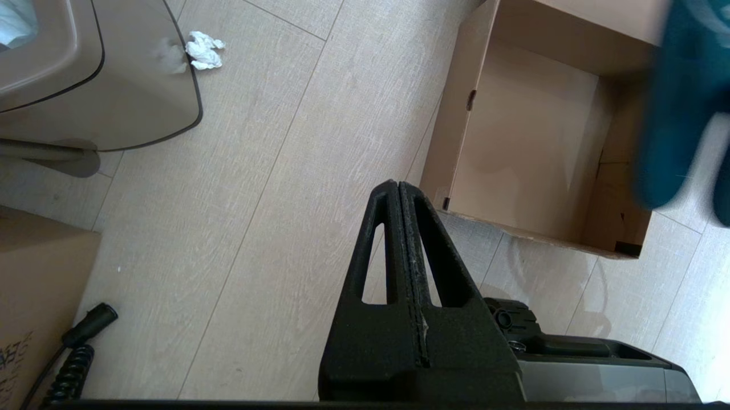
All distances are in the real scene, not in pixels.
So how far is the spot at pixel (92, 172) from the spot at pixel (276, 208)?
Approximately 27.7cm
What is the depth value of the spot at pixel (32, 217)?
Approximately 53.4cm
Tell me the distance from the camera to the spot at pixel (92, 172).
Approximately 55.5cm
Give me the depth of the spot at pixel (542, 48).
Approximately 64.6cm
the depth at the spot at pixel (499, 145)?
Approximately 67.0cm
